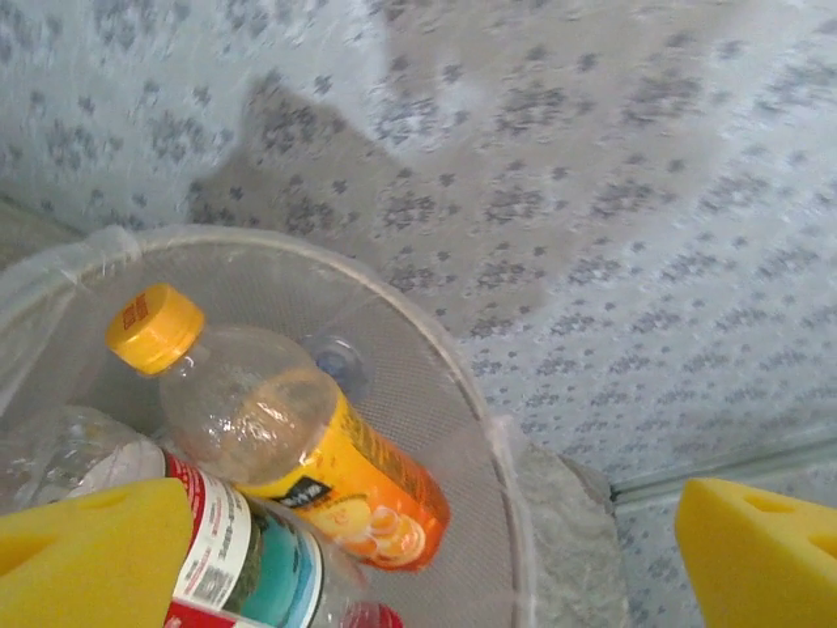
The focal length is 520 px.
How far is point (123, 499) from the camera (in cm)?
8.0
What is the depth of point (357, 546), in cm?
25.5
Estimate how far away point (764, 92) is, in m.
0.339
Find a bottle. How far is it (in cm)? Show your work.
Location: (256, 415)
Edges: (242, 491), (316, 365)
Apparent size = √((316 − 242)² + (491 − 365)²) = 146 px
Actual size ≈ 6.0 cm
Depth = focal length × actual size ÷ apparent size = 520 × 6.0 ÷ 146 = 21.4 cm
